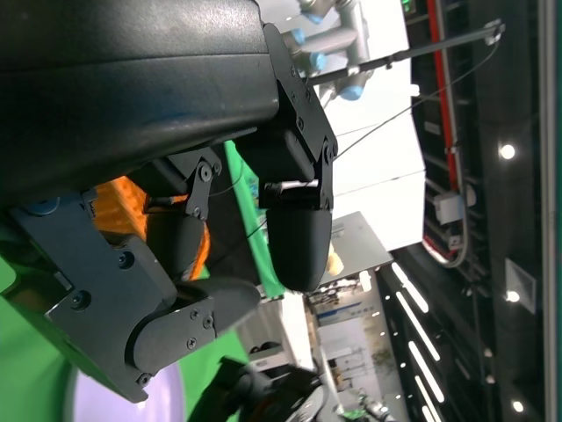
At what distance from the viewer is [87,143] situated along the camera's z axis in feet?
0.186

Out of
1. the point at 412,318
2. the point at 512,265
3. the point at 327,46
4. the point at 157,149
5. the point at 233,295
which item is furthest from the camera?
the point at 412,318

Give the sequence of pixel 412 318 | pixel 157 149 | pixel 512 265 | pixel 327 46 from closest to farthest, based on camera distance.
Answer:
pixel 157 149, pixel 327 46, pixel 512 265, pixel 412 318

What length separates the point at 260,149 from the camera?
0.366 feet

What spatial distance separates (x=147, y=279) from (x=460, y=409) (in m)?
6.594

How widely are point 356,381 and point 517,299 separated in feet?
10.190

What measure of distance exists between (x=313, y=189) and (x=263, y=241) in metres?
1.062

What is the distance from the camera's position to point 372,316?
5.468 m

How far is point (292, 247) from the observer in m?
0.124

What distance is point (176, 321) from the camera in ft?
0.290

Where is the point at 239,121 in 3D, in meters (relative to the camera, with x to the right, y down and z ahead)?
(-0.011, -0.021, 0.081)

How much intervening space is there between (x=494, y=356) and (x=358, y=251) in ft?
12.708

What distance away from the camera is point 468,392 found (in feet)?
17.244

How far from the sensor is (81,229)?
7.0cm

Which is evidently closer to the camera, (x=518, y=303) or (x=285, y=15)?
(x=285, y=15)

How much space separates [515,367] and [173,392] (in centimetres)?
466.0

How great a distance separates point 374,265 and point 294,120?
1.491 meters

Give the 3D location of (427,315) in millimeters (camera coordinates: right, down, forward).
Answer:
(2194, 1622, 5374)

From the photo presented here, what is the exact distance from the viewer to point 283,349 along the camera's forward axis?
57.56 inches

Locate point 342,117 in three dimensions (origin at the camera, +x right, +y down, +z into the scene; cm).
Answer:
(31.6, -53.4, 195.7)

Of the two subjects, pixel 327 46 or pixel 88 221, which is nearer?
pixel 88 221

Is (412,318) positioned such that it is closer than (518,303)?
No

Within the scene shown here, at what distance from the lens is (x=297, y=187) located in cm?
12.8
